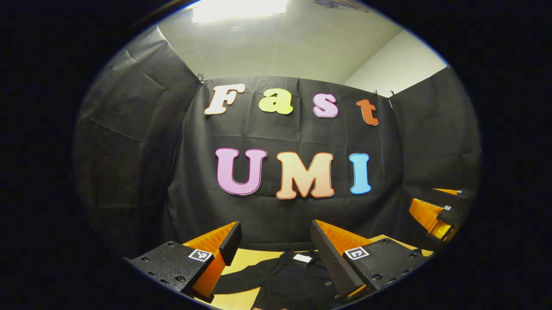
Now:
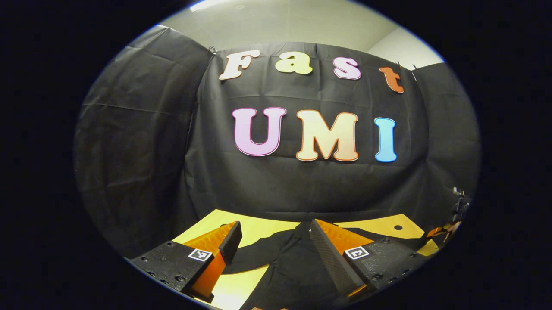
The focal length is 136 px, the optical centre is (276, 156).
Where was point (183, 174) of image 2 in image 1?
[166, 206]
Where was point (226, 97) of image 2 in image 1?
[210, 134]
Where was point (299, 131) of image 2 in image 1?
[278, 172]
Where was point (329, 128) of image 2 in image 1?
[307, 169]
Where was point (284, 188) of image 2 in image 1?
[265, 223]
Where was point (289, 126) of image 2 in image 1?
[269, 168]
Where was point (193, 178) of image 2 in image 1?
[176, 210]
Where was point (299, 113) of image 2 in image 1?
[279, 156]
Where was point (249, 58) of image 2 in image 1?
[234, 93]
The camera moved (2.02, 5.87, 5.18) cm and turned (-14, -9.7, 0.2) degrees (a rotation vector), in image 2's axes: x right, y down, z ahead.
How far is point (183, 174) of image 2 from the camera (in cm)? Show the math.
In image 1: (166, 206)
Lens distortion: too large to triangulate
Depth ≈ 75.3 cm
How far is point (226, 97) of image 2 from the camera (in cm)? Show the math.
In image 1: (210, 134)
Lens distortion: too large to triangulate
Depth ≈ 71.1 cm
